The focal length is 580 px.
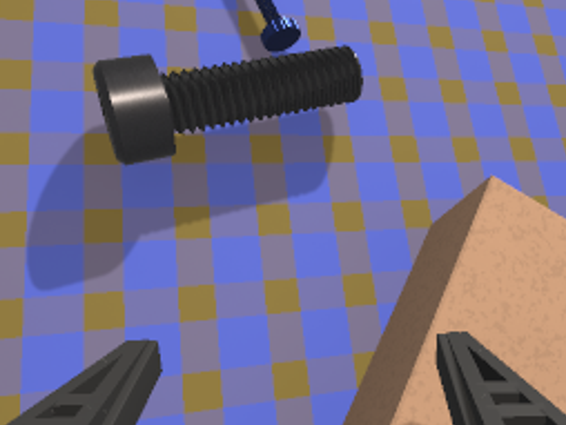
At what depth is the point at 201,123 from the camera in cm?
18.2

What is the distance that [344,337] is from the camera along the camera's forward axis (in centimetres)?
18.3

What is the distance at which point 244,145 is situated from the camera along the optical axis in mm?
201

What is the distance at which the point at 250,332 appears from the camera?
0.585 ft

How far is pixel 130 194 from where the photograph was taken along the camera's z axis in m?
0.188

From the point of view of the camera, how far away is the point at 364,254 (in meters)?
0.194

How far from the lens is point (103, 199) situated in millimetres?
186

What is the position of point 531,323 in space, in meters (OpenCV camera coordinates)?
(0.066, 0.030, 0.146)

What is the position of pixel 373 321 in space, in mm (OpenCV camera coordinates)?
(30, 36, 186)

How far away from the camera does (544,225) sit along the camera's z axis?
0.157m
